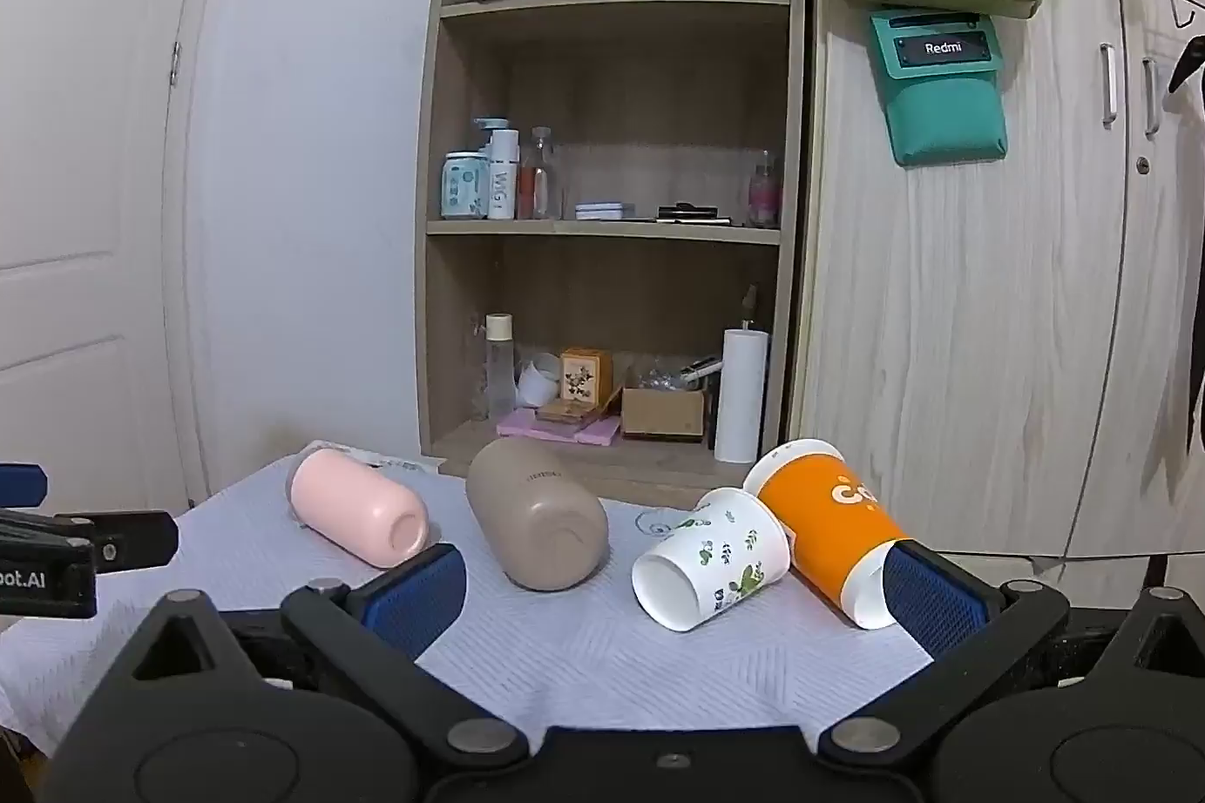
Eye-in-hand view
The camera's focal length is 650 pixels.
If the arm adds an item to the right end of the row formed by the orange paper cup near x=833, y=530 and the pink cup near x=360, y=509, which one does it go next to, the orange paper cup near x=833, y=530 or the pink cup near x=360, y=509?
The orange paper cup.

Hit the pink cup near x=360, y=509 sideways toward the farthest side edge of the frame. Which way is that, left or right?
Right.

